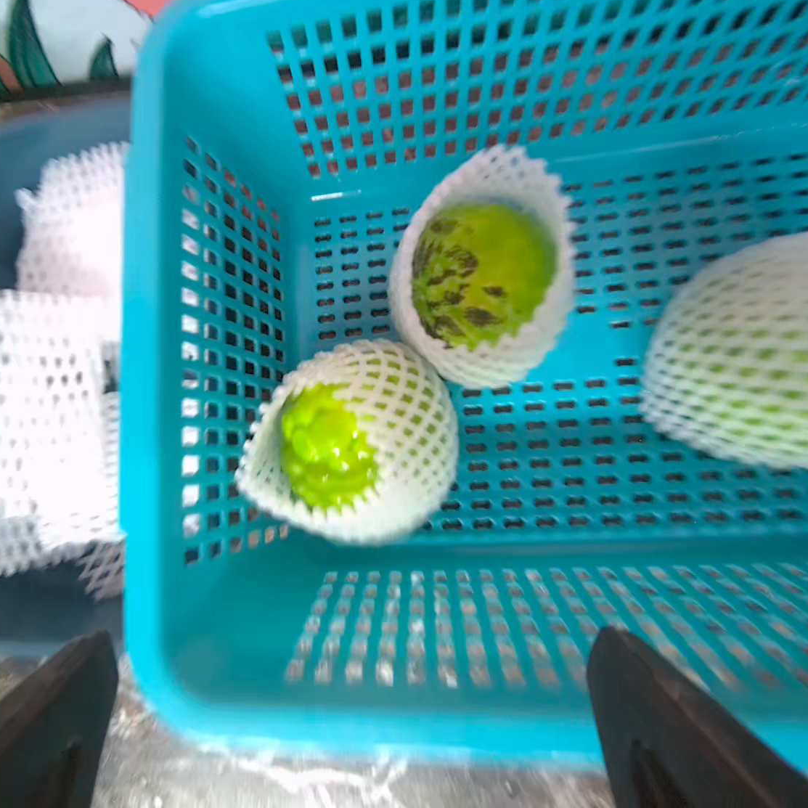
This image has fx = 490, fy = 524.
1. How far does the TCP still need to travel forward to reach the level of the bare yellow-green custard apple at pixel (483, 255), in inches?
5.3 inches or so.
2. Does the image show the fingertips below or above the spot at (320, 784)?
The fingertips appear above the spot at (320, 784) in the image.
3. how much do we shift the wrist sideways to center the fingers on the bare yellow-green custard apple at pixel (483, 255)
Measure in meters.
0.054 meters to the right, roughly.
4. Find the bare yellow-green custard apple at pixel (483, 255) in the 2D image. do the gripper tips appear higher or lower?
In the 2D image, the gripper tips appear lower than the bare yellow-green custard apple at pixel (483, 255).
